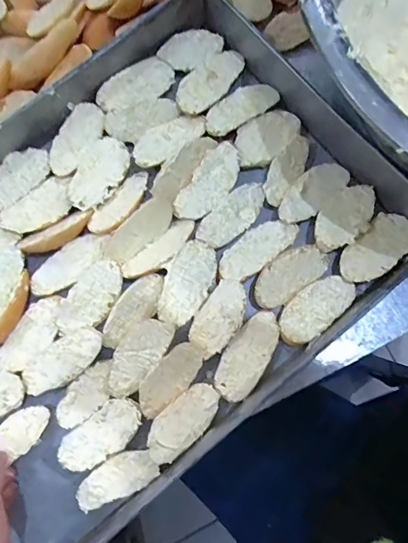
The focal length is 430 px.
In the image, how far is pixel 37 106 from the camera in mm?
426

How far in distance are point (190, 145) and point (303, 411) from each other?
13.48 inches

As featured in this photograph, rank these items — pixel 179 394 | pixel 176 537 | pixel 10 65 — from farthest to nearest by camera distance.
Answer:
pixel 176 537 → pixel 10 65 → pixel 179 394

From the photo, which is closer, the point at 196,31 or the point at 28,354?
the point at 28,354

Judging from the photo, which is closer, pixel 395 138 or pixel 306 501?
pixel 395 138

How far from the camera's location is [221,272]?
1.417 feet

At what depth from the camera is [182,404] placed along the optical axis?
400mm

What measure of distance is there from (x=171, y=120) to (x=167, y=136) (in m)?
0.02

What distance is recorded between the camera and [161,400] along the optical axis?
40.8 centimetres

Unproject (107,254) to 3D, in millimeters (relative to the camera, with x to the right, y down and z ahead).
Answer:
(-98, -17, 432)

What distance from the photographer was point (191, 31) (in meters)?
0.46

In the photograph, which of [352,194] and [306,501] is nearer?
[352,194]

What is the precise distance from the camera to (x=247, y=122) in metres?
0.46

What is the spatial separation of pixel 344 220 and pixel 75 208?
0.28 m

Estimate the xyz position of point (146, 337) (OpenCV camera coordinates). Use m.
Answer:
(-0.056, 0.064, 0.413)

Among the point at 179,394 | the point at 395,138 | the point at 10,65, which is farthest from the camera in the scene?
the point at 10,65

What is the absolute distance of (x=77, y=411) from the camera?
1.333 ft

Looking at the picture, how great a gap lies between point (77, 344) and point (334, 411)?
1.025ft

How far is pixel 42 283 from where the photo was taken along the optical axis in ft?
1.43

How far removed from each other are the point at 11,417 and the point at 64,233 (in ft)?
0.60

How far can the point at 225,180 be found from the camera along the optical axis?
44.8 centimetres

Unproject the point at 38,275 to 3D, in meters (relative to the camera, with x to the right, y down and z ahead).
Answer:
(-0.168, 0.004, 0.434)

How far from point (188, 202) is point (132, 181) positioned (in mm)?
65
